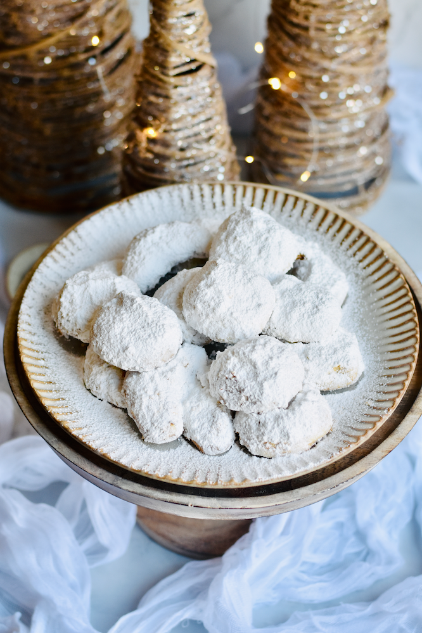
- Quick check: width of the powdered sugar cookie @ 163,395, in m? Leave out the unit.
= 0.034
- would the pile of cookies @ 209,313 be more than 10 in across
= no
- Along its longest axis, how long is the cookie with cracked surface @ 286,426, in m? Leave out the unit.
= 0.048
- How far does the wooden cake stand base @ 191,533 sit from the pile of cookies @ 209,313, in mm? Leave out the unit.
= 173
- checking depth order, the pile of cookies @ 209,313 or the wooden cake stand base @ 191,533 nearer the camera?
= pile of cookies
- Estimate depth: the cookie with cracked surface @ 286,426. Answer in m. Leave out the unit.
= 0.434
